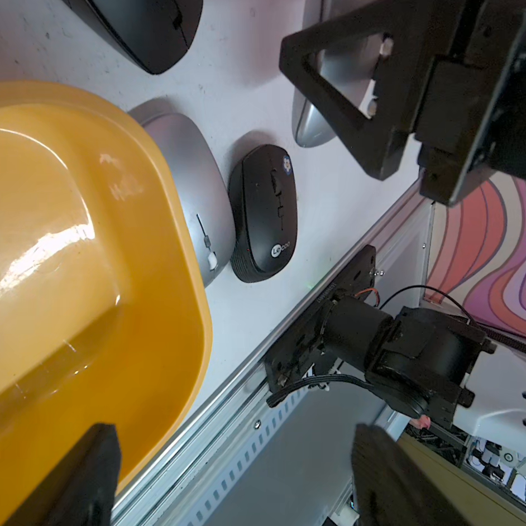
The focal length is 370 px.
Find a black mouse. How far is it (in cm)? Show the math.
Location: (262, 176)
Endpoints: (262, 146), (264, 278)
Size in pixels = sqrt((264 - 262)**2 + (278 - 146)**2) = 132 px
True size ~ 8.9 cm
Depth = focal length * true size / size in pixels = 370 * 8.9 / 132 = 24.9 cm
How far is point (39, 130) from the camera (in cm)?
15.9
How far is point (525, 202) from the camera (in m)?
0.503
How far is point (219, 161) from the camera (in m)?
0.245
